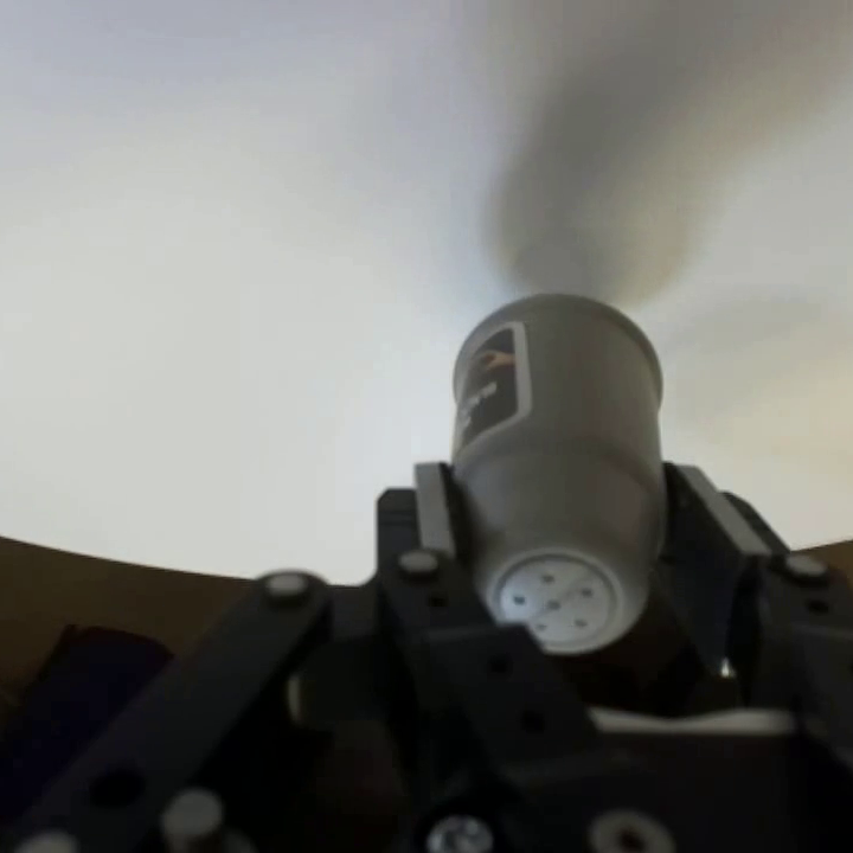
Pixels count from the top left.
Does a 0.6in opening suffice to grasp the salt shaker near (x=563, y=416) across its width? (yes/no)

No.

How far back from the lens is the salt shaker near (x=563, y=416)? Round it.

15cm.

